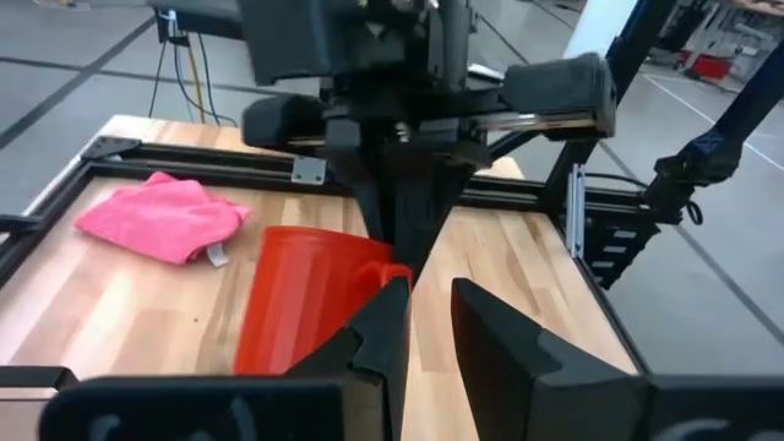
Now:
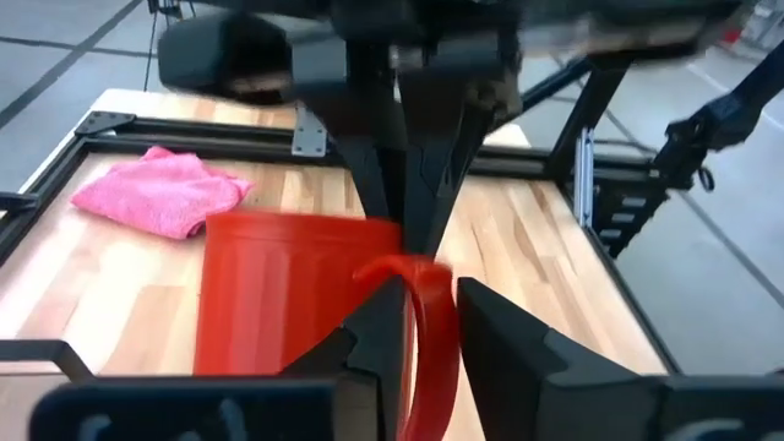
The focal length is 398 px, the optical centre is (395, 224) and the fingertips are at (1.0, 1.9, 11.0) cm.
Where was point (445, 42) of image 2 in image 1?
[425, 122]
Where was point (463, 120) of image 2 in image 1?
[435, 176]
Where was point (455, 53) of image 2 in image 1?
[430, 132]
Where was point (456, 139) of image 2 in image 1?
[431, 188]
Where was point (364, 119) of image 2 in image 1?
[368, 170]
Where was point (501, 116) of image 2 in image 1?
[473, 171]
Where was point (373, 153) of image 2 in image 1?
[374, 195]
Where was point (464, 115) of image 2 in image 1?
[435, 173]
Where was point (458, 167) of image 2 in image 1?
[440, 206]
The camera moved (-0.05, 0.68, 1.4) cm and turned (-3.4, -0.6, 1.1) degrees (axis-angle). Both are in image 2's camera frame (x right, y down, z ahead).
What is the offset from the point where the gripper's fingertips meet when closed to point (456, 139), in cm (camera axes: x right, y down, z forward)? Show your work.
In image 1: (431, 188)
Lens distortion: small
Without the rotation = (431, 188) rotated by (3.4, 0.6, -1.1) degrees = (435, 163)
Parallax in y = 163 - 139 = 24 px
Pixels from centre = 163 - 224 = -61 px
Depth = (focal length * move down - pixels from centre * move ahead) / parallax = (398 * 0.68 - (-61) * 1.4) / 24 = (270.64 - (-85.4)) / 24 = 356.04 / 24 = 14.8 cm
Right of the camera = (x - centre x) * depth / focal length = (456 - 395) * 14.8 / 398 = 2.3 cm
Down from the camera = (y - centre y) * depth / focal length = (139 - 224) * 14.8 / 398 = -3.2 cm
Offset = (right, down, depth) - fingertips = (2.3, -3.2, 14.8) - (1.0, 1.9, 11.0) = (1.3, -5.1, 3.8) cm
Between the fingers? no
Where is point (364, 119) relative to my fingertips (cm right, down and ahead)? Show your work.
In image 1: (368, 170)
Lens distortion: small
Without the rotation = (368, 170) rotated by (3.4, 0.6, -1.1) degrees = (371, 146)
Parallax in y = 146 - 119 = 27 px
Pixels from centre = 146 - 224 = -78 px
Depth = (focal length * move down - pixels from centre * move ahead) / parallax = (398 * 0.68 - (-78) * 1.4) / 27 = (270.64 - (-109.2)) / 27 = 379.84 / 27 = 14.1 cm
Right of the camera = (x - centre x) * depth / focal length = (364 - 395) * 14.1 / 398 = -1.1 cm
Down from the camera = (y - centre y) * depth / focal length = (119 - 224) * 14.1 / 398 = -3.7 cm
Offset = (right, down, depth) - fingertips = (-1.1, -3.7, 14.1) - (1.0, 1.9, 11.0) = (-2.1, -5.6, 3.1) cm
Between the fingers? no
